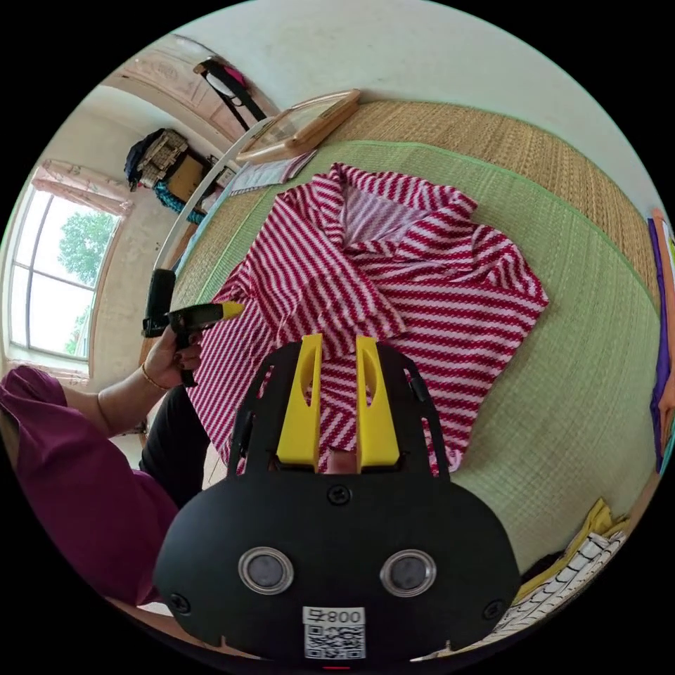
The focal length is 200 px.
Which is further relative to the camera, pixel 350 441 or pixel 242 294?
pixel 242 294

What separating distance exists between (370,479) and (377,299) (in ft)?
0.710

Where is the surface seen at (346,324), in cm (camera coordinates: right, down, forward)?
(0.8, -2.4, 26.0)

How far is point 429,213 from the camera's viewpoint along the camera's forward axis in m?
0.230

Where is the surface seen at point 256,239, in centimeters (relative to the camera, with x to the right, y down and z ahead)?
(-18.4, -22.7, 37.7)

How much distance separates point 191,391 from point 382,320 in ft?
1.626

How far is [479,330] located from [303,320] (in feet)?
0.757

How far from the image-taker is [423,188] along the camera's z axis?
209 mm

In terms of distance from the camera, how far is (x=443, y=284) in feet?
0.679

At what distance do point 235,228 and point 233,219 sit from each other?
67 millimetres

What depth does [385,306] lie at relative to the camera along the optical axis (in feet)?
0.773

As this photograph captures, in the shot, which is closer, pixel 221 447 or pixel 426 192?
pixel 426 192

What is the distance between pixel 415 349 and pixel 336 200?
278 millimetres

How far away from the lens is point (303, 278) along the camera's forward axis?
0.297 metres

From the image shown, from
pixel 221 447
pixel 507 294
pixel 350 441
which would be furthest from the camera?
pixel 221 447

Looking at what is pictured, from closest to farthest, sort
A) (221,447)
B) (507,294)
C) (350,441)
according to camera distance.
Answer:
(507,294) < (350,441) < (221,447)

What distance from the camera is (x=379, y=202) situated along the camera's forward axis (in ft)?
0.879

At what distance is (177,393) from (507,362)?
0.727 metres

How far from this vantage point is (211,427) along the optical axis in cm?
35.8

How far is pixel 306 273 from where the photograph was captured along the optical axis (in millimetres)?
296

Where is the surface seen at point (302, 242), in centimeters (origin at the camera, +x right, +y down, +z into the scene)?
(-6.6, -17.4, 31.6)

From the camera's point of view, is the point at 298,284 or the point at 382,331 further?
the point at 298,284

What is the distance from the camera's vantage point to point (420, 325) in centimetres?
22.1
